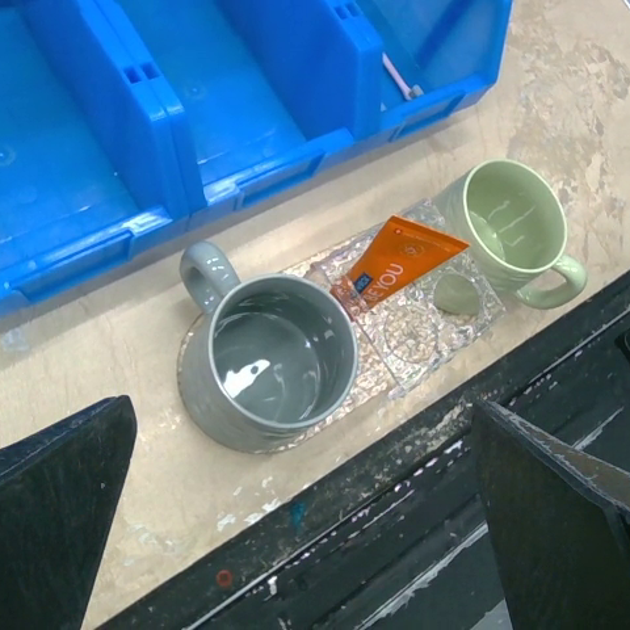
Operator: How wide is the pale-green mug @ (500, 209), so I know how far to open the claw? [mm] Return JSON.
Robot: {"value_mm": 129}
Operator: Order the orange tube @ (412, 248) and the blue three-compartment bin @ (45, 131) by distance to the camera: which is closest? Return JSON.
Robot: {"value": "orange tube"}
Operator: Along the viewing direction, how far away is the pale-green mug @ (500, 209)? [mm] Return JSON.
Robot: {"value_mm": 459}
